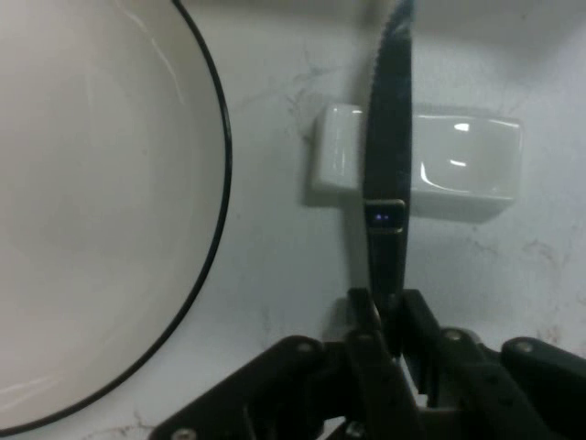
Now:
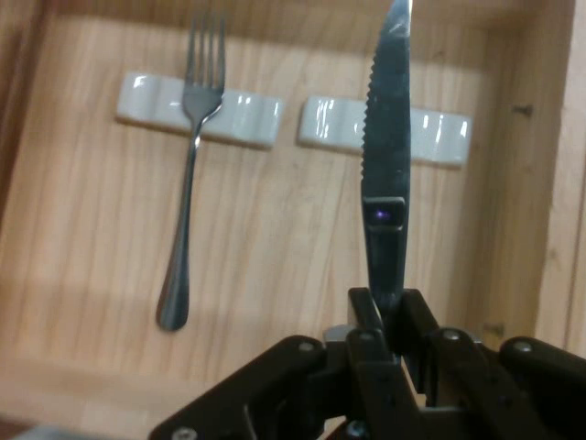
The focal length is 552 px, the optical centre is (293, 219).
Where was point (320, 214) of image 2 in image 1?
out of view
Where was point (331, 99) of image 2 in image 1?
out of view
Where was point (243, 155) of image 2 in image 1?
out of view
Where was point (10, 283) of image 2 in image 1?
out of view
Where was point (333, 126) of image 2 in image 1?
out of view
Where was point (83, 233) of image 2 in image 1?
out of view
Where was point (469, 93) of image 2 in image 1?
out of view
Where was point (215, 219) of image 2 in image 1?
out of view
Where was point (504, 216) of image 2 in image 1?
out of view
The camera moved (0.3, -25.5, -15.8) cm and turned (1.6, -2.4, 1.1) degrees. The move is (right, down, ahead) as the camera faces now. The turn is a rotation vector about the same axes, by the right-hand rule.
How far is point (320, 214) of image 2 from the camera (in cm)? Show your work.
Same point in image 1: out of view, so can't triangulate
Depth by eye ≈ 37.7 cm
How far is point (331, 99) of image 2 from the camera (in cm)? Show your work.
Same point in image 1: out of view, so can't triangulate
Depth by eye ≈ 38.2 cm
